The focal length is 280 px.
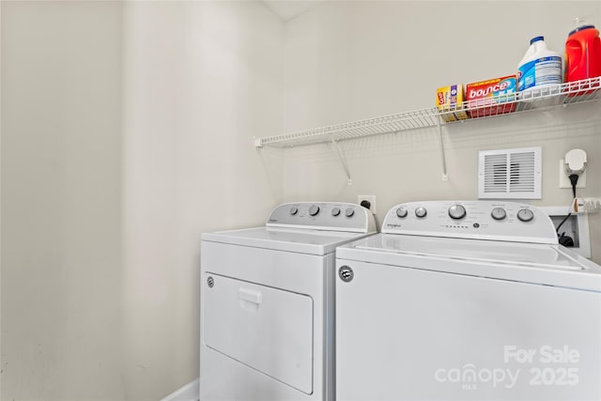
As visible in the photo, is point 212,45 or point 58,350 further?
point 212,45

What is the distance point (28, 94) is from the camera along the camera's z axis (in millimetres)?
1002

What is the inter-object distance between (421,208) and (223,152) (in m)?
1.16

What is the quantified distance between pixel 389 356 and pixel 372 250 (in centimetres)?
33

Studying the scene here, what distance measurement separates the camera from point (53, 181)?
106 cm

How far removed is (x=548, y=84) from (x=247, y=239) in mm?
1319

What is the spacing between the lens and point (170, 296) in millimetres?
1404

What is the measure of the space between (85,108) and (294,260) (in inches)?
41.5

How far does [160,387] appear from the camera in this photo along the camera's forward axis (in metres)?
1.36

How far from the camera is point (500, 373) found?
0.71m

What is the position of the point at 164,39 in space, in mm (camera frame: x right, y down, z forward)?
(-679, -804, 1395)

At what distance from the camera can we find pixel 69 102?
3.61 feet

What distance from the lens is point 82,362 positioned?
44.6 inches

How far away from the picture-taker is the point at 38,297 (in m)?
1.02

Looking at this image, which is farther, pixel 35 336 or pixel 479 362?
pixel 35 336

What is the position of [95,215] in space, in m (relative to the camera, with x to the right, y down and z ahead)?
(-0.86, 0.06, 1.17)

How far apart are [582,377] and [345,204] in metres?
1.09

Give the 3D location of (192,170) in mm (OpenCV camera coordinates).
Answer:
(-585, -163, 1516)

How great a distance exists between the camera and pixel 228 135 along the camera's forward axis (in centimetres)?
172

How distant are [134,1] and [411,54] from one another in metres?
1.45

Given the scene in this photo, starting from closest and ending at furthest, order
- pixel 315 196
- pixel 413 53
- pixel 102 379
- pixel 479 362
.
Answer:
pixel 479 362
pixel 102 379
pixel 413 53
pixel 315 196

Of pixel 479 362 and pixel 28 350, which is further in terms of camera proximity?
pixel 28 350

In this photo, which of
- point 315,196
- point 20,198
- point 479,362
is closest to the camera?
point 479,362
